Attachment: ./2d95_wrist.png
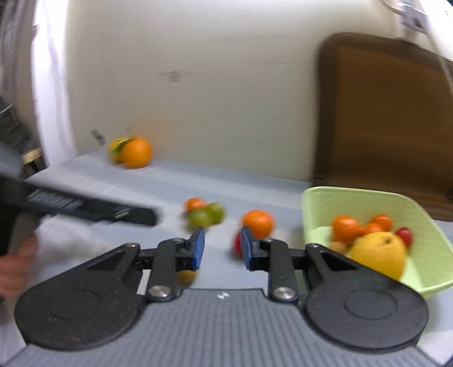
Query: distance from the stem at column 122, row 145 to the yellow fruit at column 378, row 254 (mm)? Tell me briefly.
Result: Just about 602 millimeters.
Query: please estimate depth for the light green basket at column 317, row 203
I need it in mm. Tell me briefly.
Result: It's roughly 251 millimeters from the lens.
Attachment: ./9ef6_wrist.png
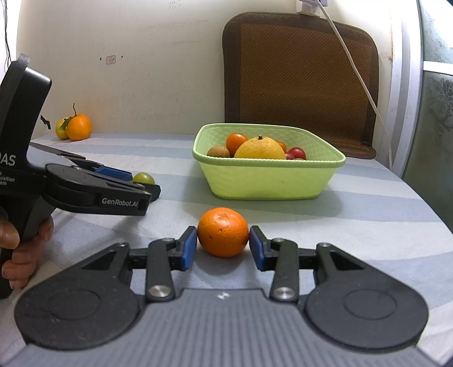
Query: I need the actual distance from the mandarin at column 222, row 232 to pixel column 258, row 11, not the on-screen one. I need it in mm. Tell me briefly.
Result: Around 472 millimeters.
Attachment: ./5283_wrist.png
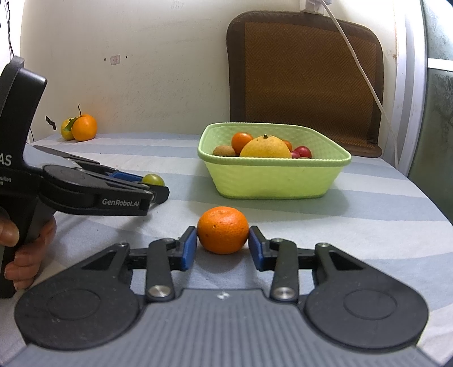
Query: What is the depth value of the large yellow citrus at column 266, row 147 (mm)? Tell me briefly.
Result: It's roughly 229 millimeters from the lens.
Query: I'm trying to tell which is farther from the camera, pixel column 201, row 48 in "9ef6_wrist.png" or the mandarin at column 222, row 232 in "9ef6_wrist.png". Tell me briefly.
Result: That would be pixel column 201, row 48 in "9ef6_wrist.png".
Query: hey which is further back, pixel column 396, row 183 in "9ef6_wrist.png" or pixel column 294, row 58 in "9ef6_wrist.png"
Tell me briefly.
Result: Looks like pixel column 294, row 58 in "9ef6_wrist.png".
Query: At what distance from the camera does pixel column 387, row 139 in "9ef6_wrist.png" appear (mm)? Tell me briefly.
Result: Estimated at 420 millimeters.
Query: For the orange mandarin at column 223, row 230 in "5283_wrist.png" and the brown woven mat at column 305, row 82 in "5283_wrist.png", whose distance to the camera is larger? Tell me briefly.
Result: The brown woven mat.
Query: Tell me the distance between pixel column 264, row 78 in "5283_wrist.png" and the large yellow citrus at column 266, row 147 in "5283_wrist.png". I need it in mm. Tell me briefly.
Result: Around 270 millimeters, point to point.
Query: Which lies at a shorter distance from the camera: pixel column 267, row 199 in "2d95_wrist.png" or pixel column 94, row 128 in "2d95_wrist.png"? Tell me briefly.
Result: Should be pixel column 267, row 199 in "2d95_wrist.png".
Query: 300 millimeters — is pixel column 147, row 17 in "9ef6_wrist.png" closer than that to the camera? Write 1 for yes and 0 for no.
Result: 0
